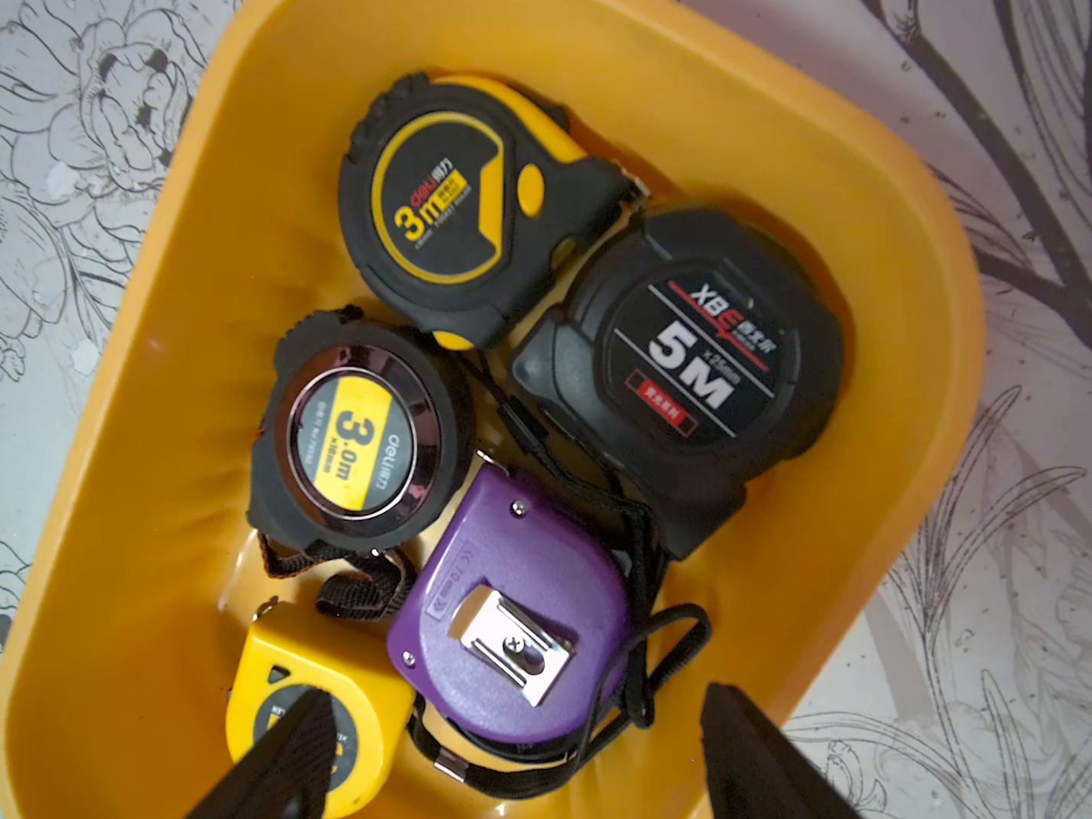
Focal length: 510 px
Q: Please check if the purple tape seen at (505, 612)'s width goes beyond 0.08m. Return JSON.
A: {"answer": false}
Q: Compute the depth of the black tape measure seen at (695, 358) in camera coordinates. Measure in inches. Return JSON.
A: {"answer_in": 4.8}
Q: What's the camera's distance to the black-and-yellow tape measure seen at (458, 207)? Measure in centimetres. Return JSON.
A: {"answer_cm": 12.8}
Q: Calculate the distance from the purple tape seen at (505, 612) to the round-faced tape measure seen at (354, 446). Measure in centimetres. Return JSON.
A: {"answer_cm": 5.9}
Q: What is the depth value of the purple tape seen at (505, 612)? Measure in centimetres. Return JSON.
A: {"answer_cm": 14.2}
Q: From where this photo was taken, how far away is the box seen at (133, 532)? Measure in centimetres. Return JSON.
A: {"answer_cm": 14.4}
